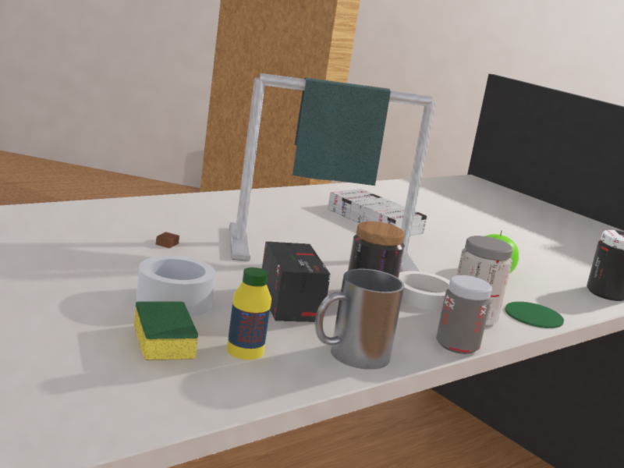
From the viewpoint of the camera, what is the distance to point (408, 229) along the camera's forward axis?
142.7 cm

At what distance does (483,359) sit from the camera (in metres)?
1.133

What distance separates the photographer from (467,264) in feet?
3.940

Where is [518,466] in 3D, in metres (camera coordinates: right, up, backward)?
(0.512, -0.576, -2.059)

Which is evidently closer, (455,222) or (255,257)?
(255,257)

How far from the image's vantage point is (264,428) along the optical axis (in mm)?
901

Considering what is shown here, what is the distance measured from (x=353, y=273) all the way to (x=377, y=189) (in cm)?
85.9

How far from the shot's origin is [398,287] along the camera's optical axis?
105.4 centimetres

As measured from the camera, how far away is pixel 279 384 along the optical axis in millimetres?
968

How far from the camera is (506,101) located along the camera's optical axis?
209.1 centimetres

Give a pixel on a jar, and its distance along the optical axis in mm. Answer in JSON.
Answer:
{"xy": [464, 314], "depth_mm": 1098}

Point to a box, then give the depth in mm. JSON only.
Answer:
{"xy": [295, 281], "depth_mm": 1120}

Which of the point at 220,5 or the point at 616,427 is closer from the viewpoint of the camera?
the point at 616,427

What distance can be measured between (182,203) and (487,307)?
2.279 feet

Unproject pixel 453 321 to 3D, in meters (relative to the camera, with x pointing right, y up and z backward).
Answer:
(0.189, -0.117, -1.107)

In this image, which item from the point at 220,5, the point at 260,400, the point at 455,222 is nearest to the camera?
the point at 260,400

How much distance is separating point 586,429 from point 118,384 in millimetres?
1425

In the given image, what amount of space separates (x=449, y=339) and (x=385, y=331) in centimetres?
13.1

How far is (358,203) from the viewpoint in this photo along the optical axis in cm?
162.6
